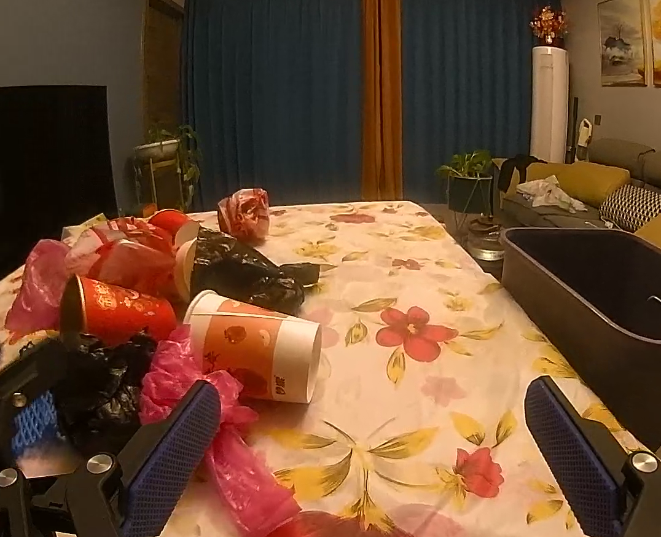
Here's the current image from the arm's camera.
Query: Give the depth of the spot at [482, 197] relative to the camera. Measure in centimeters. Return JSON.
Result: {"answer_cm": 141.8}
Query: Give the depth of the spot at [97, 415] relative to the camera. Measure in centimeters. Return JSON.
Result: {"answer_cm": 17.8}
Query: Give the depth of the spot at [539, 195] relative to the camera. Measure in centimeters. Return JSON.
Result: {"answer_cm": 217.6}
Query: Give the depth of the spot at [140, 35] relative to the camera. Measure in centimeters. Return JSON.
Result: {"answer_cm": 216.9}
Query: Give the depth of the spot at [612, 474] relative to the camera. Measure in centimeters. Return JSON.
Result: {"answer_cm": 5.4}
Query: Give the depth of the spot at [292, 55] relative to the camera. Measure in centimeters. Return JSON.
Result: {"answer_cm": 296.5}
